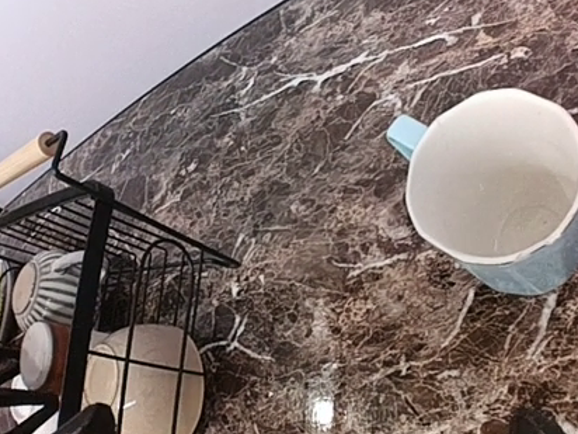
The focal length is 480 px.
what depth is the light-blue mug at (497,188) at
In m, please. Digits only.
0.257
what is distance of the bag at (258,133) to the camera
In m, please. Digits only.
Bag not found.
